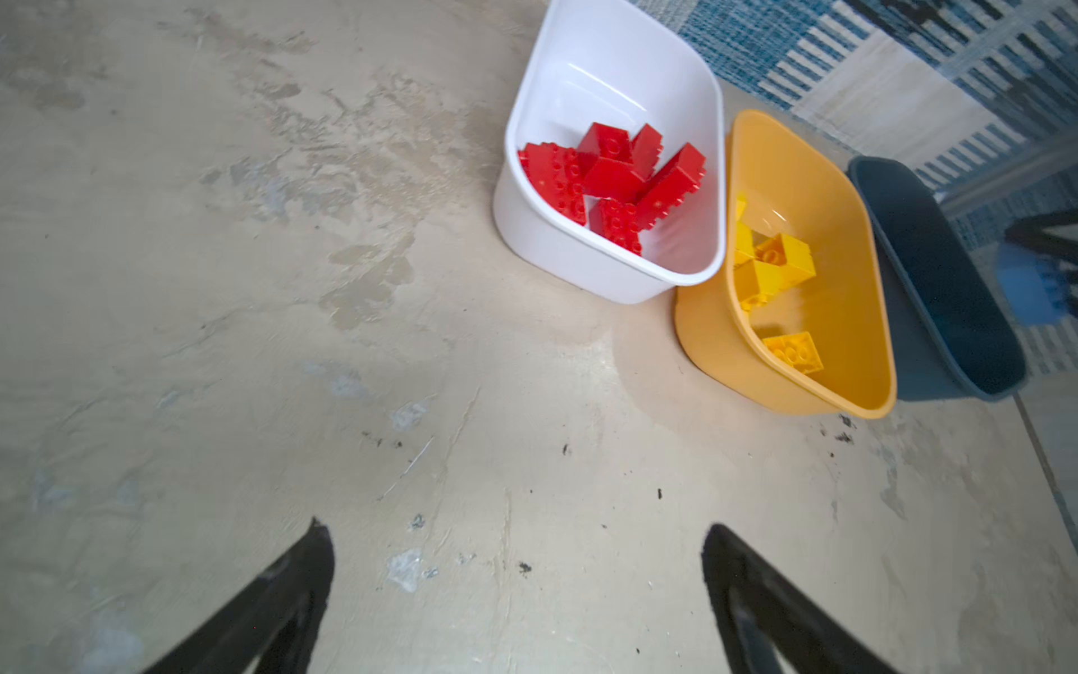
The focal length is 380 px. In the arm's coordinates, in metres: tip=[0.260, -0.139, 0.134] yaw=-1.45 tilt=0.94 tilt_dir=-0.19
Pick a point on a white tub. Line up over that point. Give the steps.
White tub: at (612, 71)
Where the gripper would land: (426, 523)
Gap right in the image ≈ 0.139 m
Gap up in the image ≈ 0.360 m
Image right, in the arm's axes = (cos(yaw), sin(yaw)) = (cos(-1.45), sin(-1.45)) = (0.121, -0.993)
Image up, in the arm's axes = (-sin(yaw), cos(yaw)) = (0.993, 0.121)
Move = gap right * image right + gap up * image up = 0.139 * (0.121, -0.993) + 0.360 * (0.993, 0.121) = (0.374, -0.094) m
Target = tip + move = (0.260, -0.139) + (0.374, -0.094) = (0.634, -0.233) m
Distance to move = sqrt(0.374^2 + (-0.094)^2) = 0.386 m
Lined up to begin with (within 0.02 m)? 0.386 >= 0.02, so no
